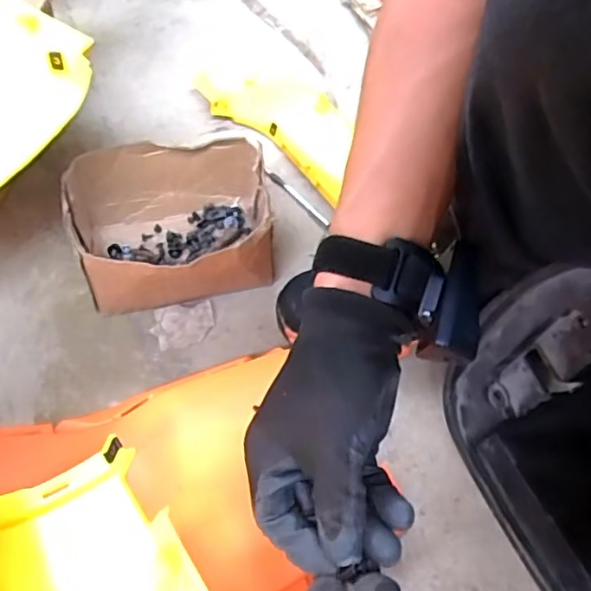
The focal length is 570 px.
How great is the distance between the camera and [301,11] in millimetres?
928

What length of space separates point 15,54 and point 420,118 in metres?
0.406

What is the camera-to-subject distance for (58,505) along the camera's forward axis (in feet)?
1.162

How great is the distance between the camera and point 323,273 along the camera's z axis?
308mm

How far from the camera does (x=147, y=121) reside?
2.510 ft

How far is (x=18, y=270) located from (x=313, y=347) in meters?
0.432

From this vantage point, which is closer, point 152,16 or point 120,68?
point 120,68

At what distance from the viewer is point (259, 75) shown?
0.794 m

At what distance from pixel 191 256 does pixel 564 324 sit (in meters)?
0.376

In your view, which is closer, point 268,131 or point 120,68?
point 268,131

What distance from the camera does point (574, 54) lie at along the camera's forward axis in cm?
18.0

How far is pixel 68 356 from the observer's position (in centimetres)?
54.8

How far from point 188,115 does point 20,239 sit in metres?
0.291

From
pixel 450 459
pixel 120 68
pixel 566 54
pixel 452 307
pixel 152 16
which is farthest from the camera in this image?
pixel 152 16

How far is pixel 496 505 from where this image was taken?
0.497 metres

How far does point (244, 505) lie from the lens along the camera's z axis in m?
0.428

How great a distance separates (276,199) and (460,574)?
17.60 inches

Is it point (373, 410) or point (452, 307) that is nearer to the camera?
point (373, 410)

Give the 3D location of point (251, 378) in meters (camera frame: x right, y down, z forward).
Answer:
(-0.039, 0.073, 0.494)

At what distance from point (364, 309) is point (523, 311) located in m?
0.199

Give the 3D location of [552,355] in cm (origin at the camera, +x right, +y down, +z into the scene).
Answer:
(19.2, 4.5, 43.0)

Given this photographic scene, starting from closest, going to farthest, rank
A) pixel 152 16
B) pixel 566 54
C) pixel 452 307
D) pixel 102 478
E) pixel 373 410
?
1. pixel 566 54
2. pixel 373 410
3. pixel 452 307
4. pixel 102 478
5. pixel 152 16

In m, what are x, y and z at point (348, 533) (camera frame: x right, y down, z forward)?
(0.027, 0.123, 0.291)
